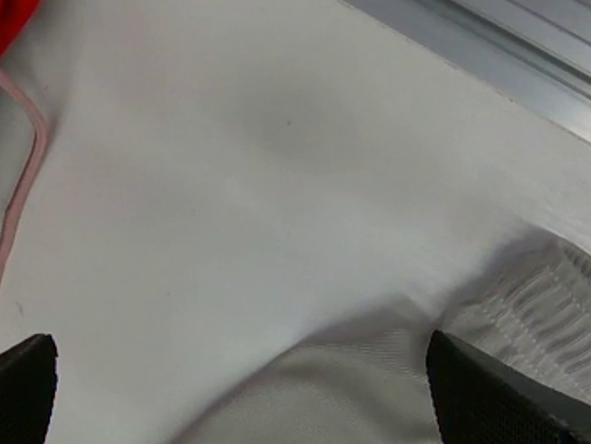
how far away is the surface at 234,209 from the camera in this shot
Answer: The camera is 263 millimetres from the surface at 234,209.
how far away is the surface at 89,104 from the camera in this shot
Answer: The camera is 274 millimetres from the surface at 89,104.
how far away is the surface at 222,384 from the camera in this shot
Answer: The camera is 264 millimetres from the surface at 222,384.
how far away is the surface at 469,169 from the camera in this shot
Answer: The camera is 246 millimetres from the surface at 469,169.
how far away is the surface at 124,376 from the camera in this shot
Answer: The camera is 273 millimetres from the surface at 124,376.
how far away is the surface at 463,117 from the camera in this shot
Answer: The camera is 247 millimetres from the surface at 463,117.
